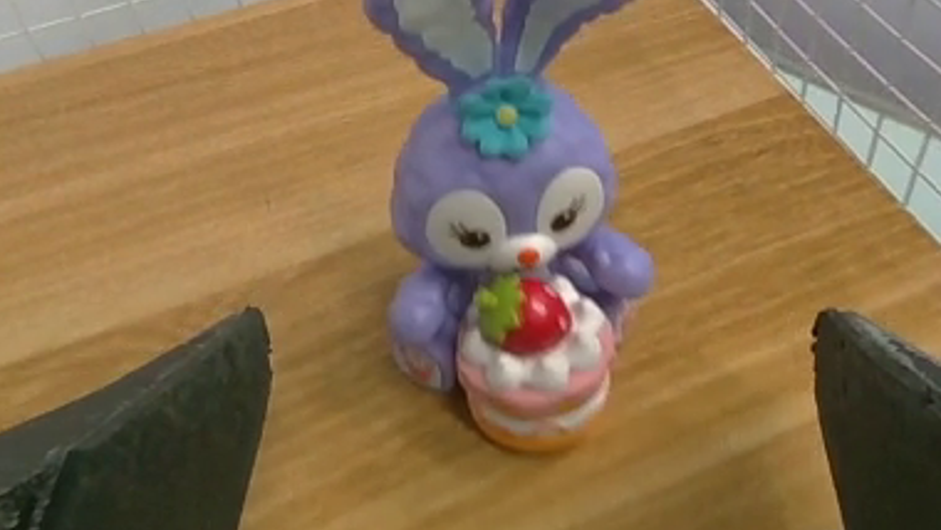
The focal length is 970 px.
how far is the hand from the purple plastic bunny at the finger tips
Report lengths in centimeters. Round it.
Around 2 cm, I'd say.
